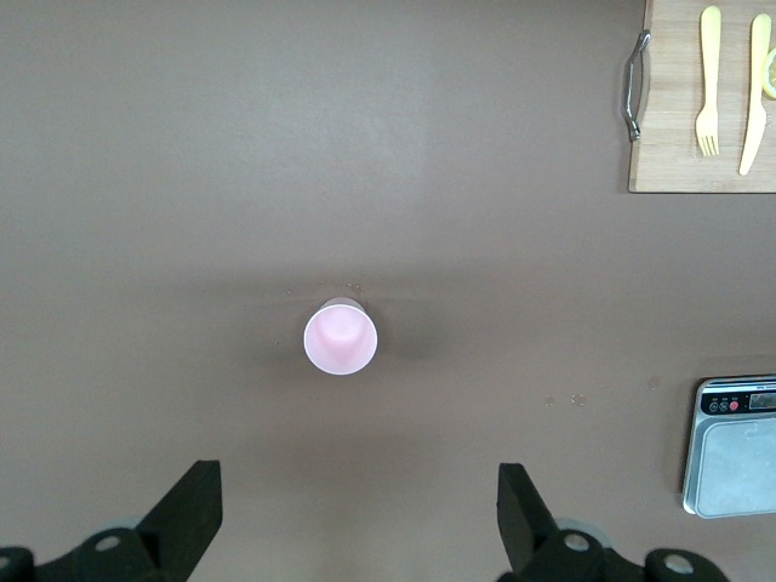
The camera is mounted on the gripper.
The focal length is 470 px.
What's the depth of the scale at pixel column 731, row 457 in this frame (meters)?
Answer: Roughly 0.637 meters
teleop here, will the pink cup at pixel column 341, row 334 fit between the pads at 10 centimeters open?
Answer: Yes
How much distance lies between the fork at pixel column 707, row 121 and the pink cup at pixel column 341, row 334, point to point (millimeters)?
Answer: Roughly 491 millimeters
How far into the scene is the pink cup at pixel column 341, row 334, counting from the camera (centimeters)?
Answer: Roughly 53.2 centimeters
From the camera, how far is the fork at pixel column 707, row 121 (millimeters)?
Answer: Roughly 543 millimeters
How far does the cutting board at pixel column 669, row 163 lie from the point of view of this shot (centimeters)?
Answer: Roughly 55.6 centimeters
